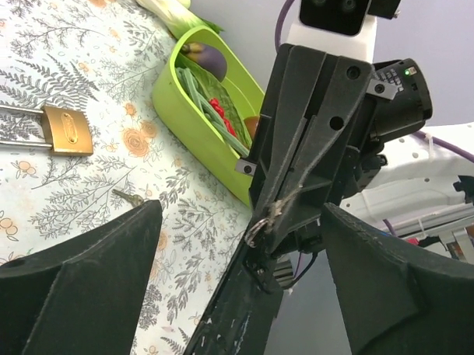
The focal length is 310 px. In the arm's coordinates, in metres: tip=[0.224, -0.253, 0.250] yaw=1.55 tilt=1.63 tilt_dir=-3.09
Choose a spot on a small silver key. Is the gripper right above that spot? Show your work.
Small silver key: pixel (130, 199)
Spot straight below the gripper: (240, 208)
Error right in the image ≈ 0.049 m, after correcting for the viewing angle (in raw pixels, the point is left of the landing spot)
Error up in the image ≈ 0.152 m
Image right, in the arm's axes = (cos(yaw), sin(yaw)) = (cos(1.55), sin(1.55)) = (0.021, 1.000)
Image up, in the arm's axes = (-sin(yaw), cos(yaw)) = (-1.000, 0.021)
Move = error right × image right + error up × image up = 0.049 × (0.021, 1.000) + 0.152 × (-1.000, 0.021) = (-0.151, 0.052) m
New position = tip + move = (0.224, -0.253) + (-0.151, 0.052) = (0.073, -0.201) m
Distance to move = √((-0.151)² + 0.052²) = 0.160 m
Lined up (within 0.02 m)? 0.160 ≥ 0.02, so no
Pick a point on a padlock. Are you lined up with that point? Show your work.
Padlock: pixel (64, 126)
Spot straight below the gripper: (240, 208)
Error right in the image ≈ -0.059 m
Error up in the image ≈ 0.179 m
Image right, in the arm's axes = (cos(yaw), sin(yaw)) = (cos(1.55), sin(1.55)) = (0.021, 1.000)
Image up, in the arm's axes = (-sin(yaw), cos(yaw)) = (-1.000, 0.021)
Move = error right × image right + error up × image up = -0.059 × (0.021, 1.000) + 0.179 × (-1.000, 0.021) = (-0.180, -0.055) m
New position = tip + move = (0.224, -0.253) + (-0.180, -0.055) = (0.044, -0.308) m
Distance to move = √((-0.180)² + (-0.055)²) = 0.188 m
Lined up (within 0.02 m)? 0.188 ≥ 0.02, so no
